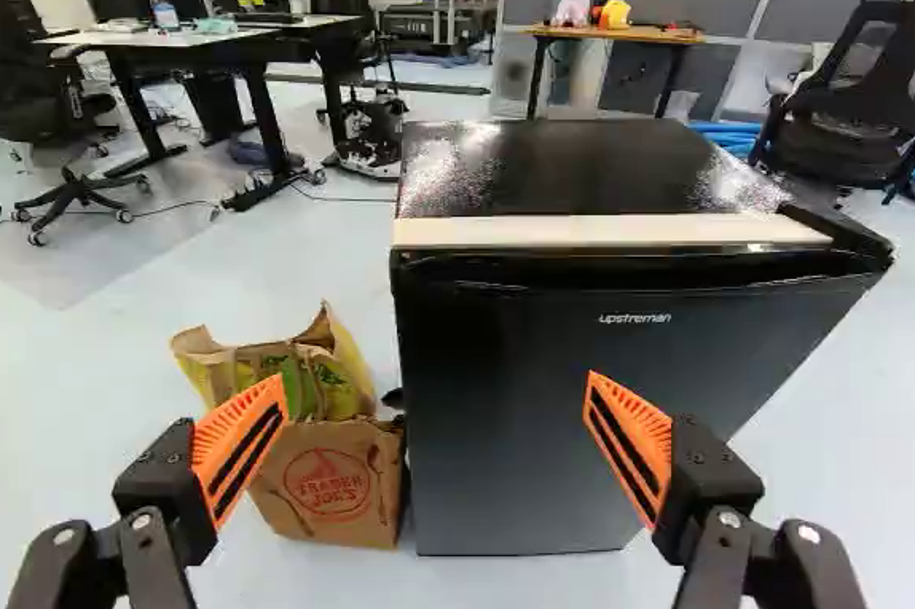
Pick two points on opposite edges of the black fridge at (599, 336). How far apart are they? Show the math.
True size ≈ 44.4 cm
Endpoints: (398, 339), (825, 333)
Apparent size = √((825 - 398)² + (339 - 333)²) = 427 px
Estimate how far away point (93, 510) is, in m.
0.895
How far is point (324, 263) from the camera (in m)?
1.661
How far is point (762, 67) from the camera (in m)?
2.464
